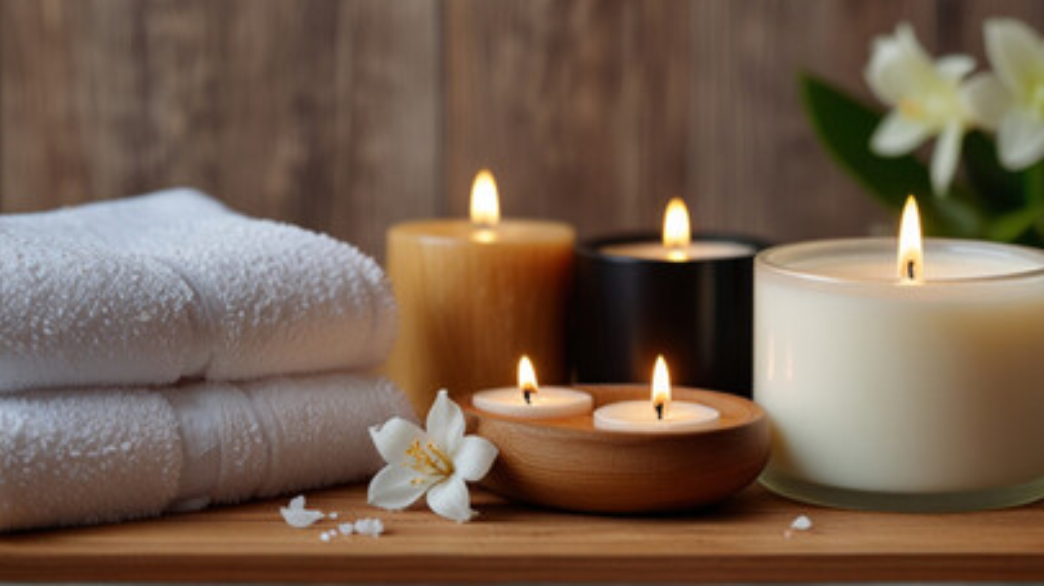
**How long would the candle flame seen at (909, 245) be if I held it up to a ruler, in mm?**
About 28 millimeters.

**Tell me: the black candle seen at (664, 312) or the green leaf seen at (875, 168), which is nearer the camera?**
The black candle.

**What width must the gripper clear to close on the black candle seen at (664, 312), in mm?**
About 65 millimeters.

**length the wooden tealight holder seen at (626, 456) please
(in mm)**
About 87 millimeters.

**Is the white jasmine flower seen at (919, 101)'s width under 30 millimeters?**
No.

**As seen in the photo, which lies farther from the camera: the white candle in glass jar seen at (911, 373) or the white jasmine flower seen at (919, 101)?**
The white jasmine flower.

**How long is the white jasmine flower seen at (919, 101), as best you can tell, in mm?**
About 73 millimeters.

